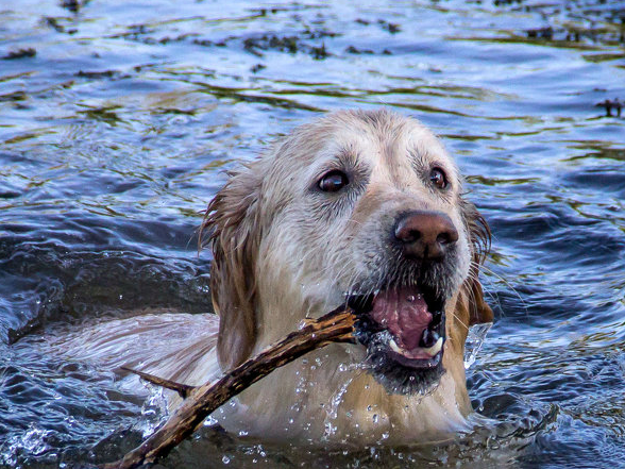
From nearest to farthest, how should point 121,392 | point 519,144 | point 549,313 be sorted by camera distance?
point 121,392, point 549,313, point 519,144

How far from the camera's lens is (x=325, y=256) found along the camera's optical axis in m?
5.41

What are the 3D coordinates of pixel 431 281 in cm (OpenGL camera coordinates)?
(47, -18, -512)

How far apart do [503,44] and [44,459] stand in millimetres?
7989

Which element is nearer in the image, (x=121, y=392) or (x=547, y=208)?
(x=121, y=392)

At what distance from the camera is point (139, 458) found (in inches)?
189

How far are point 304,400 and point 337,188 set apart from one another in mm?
925

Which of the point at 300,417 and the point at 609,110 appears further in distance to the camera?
the point at 609,110

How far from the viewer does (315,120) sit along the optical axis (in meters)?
5.96

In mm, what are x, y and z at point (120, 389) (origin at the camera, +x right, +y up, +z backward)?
(-961, -778, -6550)

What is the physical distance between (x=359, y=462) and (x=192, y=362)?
46.2 inches

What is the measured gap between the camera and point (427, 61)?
39.3 ft

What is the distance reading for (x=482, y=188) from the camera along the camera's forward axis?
9427mm

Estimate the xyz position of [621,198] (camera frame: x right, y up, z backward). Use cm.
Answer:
(218, 25, -919)

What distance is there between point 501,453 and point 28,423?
7.07 ft

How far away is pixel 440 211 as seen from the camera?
5147mm

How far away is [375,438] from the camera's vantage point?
561cm

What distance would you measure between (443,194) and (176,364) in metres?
1.65

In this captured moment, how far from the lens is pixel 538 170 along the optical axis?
970 cm

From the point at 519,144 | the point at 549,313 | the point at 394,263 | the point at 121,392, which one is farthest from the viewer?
the point at 519,144

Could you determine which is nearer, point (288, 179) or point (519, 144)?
point (288, 179)

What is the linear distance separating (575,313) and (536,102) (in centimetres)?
375

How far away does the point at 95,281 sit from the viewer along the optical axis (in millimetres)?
8447
